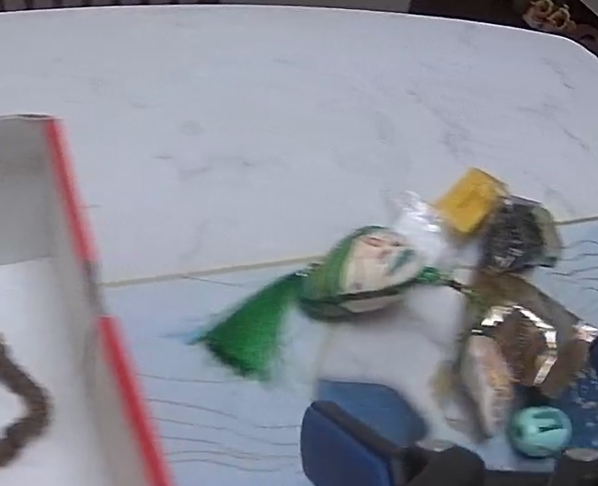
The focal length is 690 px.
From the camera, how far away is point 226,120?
509 millimetres

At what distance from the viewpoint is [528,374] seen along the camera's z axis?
390 millimetres

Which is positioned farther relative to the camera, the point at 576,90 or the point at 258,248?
the point at 576,90

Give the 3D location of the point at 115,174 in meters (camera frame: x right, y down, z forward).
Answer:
(-0.121, -0.046, 0.444)

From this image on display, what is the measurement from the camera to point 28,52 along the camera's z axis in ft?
1.677

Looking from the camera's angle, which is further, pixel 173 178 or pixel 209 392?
pixel 173 178

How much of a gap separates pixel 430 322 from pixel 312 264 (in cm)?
8.5

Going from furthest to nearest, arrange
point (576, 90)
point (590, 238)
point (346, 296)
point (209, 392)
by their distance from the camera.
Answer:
point (576, 90) > point (590, 238) > point (346, 296) > point (209, 392)

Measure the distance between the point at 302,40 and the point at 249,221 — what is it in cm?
23.7

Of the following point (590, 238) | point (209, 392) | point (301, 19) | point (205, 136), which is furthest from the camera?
point (301, 19)

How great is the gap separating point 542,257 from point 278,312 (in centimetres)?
21.2

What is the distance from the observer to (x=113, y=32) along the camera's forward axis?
55.1cm

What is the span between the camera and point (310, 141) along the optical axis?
516 mm

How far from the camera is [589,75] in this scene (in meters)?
0.732

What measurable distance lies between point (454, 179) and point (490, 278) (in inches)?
4.78

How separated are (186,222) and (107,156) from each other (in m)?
0.078

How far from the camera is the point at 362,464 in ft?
0.395

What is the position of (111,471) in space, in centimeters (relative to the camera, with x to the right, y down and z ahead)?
(-8.5, 10.8, 30.2)

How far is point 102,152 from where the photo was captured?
455 millimetres

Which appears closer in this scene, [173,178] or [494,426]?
[494,426]

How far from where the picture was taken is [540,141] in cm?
60.5

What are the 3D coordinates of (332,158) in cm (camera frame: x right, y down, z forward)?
(2.6, -6.2, 50.9)

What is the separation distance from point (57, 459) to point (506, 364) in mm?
253
